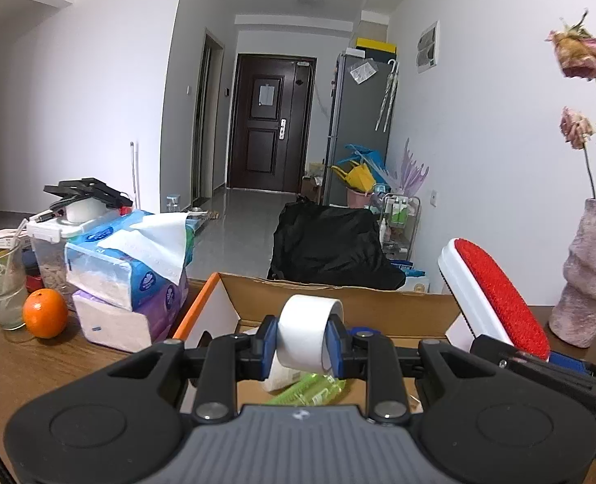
Depth estimate for the white tape roll, please. Use inches. Reply in plain English. It may not be in the frame, in which case answer "not visible".
Roughly 5 inches from the viewpoint.

What's the camera depth reading for the spot at <339, 215>? Use inches. Reply in plain English.
Maybe 57 inches.

